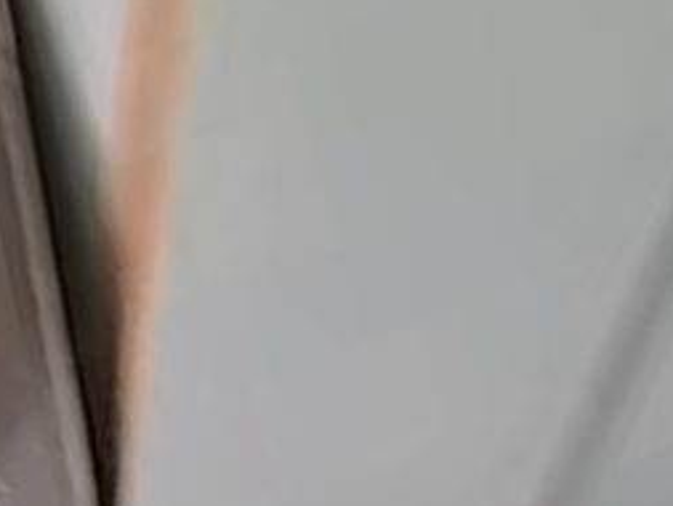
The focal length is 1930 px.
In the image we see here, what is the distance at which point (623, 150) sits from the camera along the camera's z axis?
2.219 feet

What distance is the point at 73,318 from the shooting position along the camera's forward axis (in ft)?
2.486

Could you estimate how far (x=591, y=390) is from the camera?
2.542 feet

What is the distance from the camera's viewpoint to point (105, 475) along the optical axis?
74.7 cm

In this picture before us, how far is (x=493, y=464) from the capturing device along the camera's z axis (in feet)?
2.708
